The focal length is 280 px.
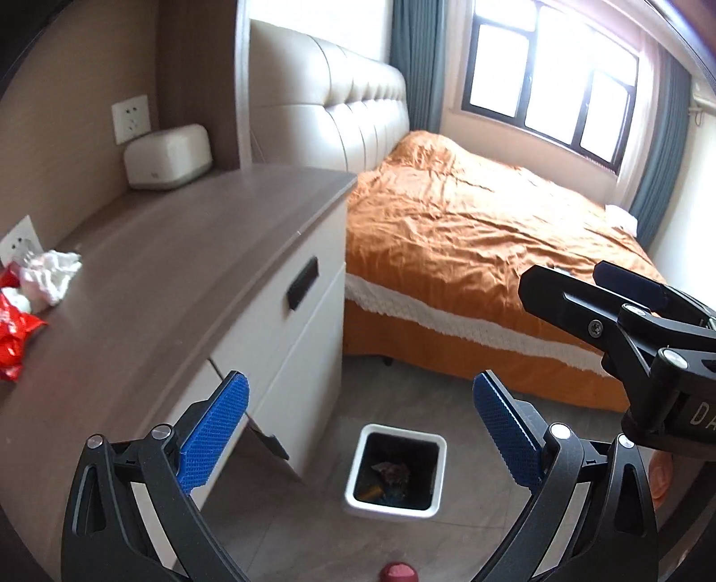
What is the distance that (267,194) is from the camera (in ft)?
1.055

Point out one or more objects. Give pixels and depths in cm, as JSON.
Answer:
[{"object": "grey-brown wooden bench", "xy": [179, 269], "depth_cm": 20.6}, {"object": "white drawer cabinet", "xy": [291, 338], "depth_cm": 35.5}, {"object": "grey tile floor", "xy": [291, 528], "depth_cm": 60.7}]

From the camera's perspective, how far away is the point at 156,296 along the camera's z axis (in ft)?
0.591

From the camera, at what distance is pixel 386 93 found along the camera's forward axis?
120.1cm

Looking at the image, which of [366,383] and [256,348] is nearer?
[256,348]

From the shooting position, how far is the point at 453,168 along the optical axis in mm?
1311

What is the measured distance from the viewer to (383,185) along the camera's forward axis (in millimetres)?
1043

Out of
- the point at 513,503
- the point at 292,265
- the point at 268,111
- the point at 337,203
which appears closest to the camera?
the point at 292,265

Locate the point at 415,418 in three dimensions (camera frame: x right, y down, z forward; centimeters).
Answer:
(20.4, 42.6, 91.7)

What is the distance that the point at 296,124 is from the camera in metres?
0.570

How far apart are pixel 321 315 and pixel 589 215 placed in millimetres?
1836

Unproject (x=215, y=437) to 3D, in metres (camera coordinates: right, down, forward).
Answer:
(-0.049, 0.047, 0.077)

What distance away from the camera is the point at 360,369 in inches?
41.69

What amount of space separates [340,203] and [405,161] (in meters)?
1.170

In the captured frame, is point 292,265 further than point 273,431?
No

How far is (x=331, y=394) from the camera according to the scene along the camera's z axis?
28.86 inches

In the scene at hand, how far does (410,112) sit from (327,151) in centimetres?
162.5

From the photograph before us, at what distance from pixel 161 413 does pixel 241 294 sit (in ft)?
0.339
